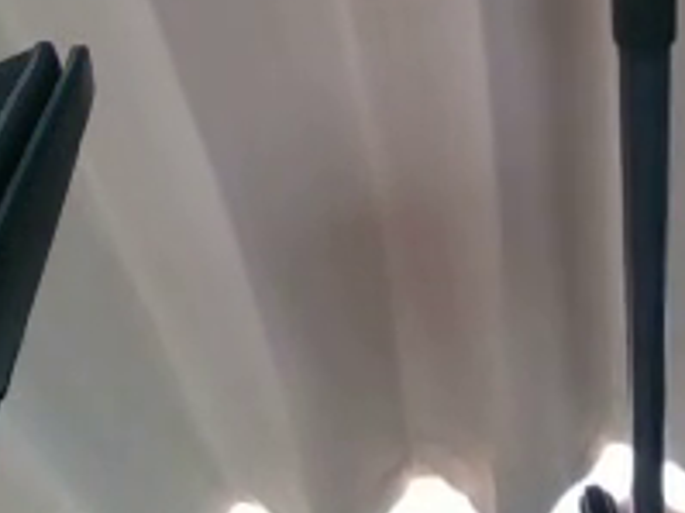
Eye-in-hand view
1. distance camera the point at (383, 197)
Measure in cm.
Estimated at 84.4 cm.
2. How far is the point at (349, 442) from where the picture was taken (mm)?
About 1050 mm.
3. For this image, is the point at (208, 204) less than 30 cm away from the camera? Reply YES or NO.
NO
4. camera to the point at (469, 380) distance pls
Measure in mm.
Somewhere near 1003 mm.
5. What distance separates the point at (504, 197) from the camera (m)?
About 0.783 m.
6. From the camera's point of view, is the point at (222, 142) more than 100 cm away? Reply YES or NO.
NO
